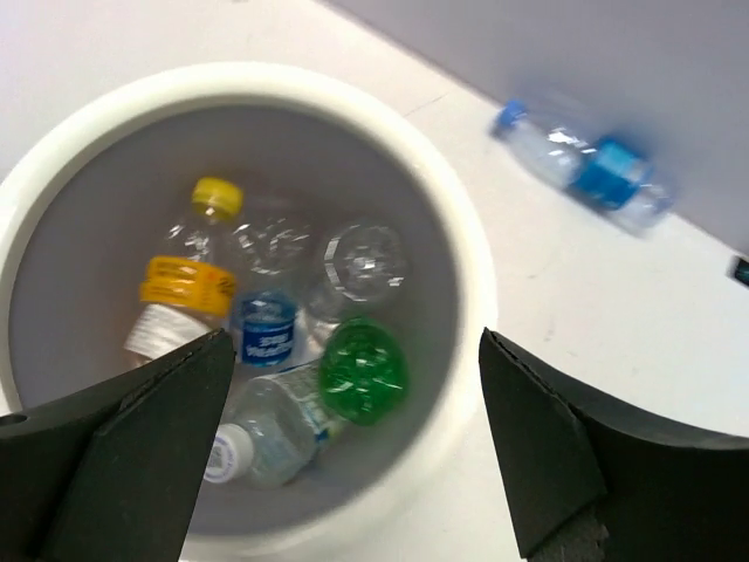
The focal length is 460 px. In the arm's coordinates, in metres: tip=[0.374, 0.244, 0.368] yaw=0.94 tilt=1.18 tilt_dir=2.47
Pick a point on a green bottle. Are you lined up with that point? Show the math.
Green bottle: at (363, 363)
Going straight down, the gripper lands at: (344, 382)
Gap right in the image ~ 0.012 m
Gap up in the image ~ 0.012 m
Image right, in the arm's axes = (cos(yaw), sin(yaw)) = (cos(0.94), sin(0.94)) = (0.590, 0.808)
Image up, in the arm's axes = (-sin(yaw), cos(yaw)) = (-0.808, 0.590)
Move = gap right * image right + gap up * image up = 0.012 * (0.590, 0.808) + 0.012 * (-0.808, 0.590) = (-0.003, 0.017) m
New position = tip + move = (0.374, 0.244) + (-0.003, 0.017) = (0.371, 0.261) m
Distance to move = sqrt((-0.003)**2 + 0.017**2) = 0.017 m
Lined up (within 0.02 m)? 0.017 < 0.02, so yes
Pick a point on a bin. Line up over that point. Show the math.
Bin: at (89, 199)
Going straight down, the gripper lands at: (344, 382)
Gap right in the image ~ -0.147 m
Gap up in the image ~ 0.092 m
Image right, in the arm's axes = (cos(yaw), sin(yaw)) = (cos(0.94), sin(0.94)) = (0.590, 0.808)
Image up, in the arm's axes = (-sin(yaw), cos(yaw)) = (-0.808, 0.590)
Move = gap right * image right + gap up * image up = -0.147 * (0.590, 0.808) + 0.092 * (-0.808, 0.590) = (-0.161, -0.064) m
New position = tip + move = (0.374, 0.244) + (-0.161, -0.064) = (0.213, 0.180) m
Distance to move = sqrt((-0.161)**2 + (-0.064)**2) = 0.173 m
Lined up before moving (within 0.02 m)? 0.173 >= 0.02, so no
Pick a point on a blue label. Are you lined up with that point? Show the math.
Blue label: at (266, 342)
Going straight down, the gripper lands at: (344, 382)
Gap right in the image ~ -0.063 m
Gap up in the image ~ 0.038 m
Image right, in the arm's axes = (cos(yaw), sin(yaw)) = (cos(0.94), sin(0.94)) = (0.590, 0.808)
Image up, in the arm's axes = (-sin(yaw), cos(yaw)) = (-0.808, 0.590)
Move = gap right * image right + gap up * image up = -0.063 * (0.590, 0.808) + 0.038 * (-0.808, 0.590) = (-0.068, -0.028) m
New position = tip + move = (0.374, 0.244) + (-0.068, -0.028) = (0.306, 0.216) m
Distance to move = sqrt((-0.068)**2 + (-0.028)**2) = 0.074 m
Lined up (within 0.02 m)? 0.074 >= 0.02, so no
